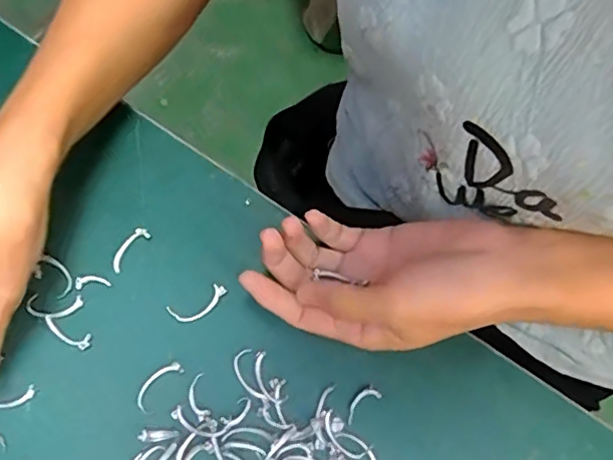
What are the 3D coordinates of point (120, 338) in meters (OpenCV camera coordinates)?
(-0.106, 0.062, 0.317)

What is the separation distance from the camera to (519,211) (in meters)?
0.282

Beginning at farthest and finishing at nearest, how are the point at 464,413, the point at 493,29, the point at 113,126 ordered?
the point at 113,126 > the point at 464,413 > the point at 493,29

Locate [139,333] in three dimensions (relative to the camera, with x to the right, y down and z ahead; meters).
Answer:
(-0.095, 0.059, 0.318)

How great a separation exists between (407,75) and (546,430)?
20.7 cm

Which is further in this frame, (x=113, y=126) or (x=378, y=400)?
(x=113, y=126)

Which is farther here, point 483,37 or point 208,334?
point 208,334

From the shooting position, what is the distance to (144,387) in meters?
0.309

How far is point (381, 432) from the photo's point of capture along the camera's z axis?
0.996ft

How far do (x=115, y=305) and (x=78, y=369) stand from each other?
0.132 feet

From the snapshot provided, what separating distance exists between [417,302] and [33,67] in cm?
23.2

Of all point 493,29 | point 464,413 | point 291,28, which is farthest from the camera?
point 291,28

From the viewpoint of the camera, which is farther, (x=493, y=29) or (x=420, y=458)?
(x=420, y=458)

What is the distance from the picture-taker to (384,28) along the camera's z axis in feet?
0.863

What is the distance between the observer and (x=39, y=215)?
271 mm

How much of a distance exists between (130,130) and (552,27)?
249 millimetres

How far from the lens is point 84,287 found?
12.80 inches

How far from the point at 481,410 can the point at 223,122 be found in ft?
3.057

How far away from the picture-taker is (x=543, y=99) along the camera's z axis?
0.228m

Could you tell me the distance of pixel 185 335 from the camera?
319 mm

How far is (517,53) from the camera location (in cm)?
22.2

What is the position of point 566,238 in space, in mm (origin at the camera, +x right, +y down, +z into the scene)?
(128, 4, 278)

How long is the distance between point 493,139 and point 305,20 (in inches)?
42.11
